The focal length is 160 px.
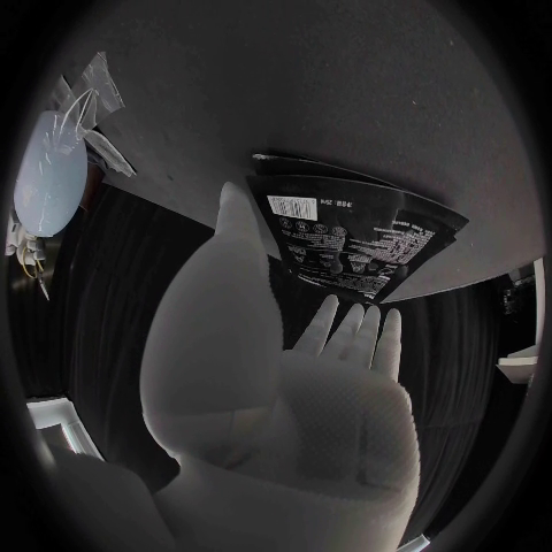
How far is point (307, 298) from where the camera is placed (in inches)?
23.49

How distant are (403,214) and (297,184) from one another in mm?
70

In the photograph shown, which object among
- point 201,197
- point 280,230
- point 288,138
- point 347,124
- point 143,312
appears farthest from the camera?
point 143,312

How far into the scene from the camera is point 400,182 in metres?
0.068

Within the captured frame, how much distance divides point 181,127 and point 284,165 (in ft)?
0.321

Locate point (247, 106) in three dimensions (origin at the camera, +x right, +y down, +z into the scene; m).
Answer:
(-0.018, -0.081, 0.070)

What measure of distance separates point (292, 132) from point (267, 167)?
3.2 cm

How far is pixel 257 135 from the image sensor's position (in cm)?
8.8

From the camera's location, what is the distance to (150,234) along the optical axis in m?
0.658

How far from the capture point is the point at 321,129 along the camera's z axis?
0.068m

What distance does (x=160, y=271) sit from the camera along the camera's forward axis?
62.6cm

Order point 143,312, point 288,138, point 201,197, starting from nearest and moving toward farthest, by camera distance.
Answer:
point 288,138
point 201,197
point 143,312

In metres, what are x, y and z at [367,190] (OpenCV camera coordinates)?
(0.053, -0.041, 0.078)

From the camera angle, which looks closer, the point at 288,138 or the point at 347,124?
the point at 347,124

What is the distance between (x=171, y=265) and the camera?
630mm

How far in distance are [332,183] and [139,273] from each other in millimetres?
929

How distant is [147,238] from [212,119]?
2.848 ft

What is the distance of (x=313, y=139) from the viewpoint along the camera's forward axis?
0.076 m

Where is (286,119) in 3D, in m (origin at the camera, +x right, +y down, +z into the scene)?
(0.005, -0.071, 0.071)

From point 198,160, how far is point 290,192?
0.356ft

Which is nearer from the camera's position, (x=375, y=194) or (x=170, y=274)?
(x=375, y=194)

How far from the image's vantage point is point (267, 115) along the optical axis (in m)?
0.073

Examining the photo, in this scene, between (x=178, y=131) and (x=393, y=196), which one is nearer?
(x=393, y=196)
